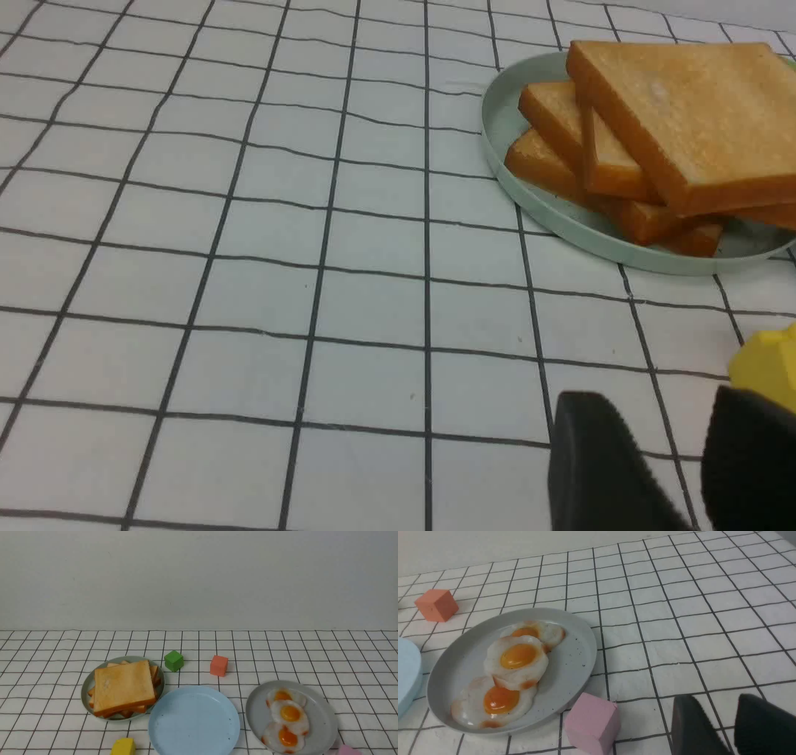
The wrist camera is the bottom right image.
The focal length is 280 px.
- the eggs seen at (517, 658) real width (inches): 3
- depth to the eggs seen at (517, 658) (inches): 12
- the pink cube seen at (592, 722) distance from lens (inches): 9
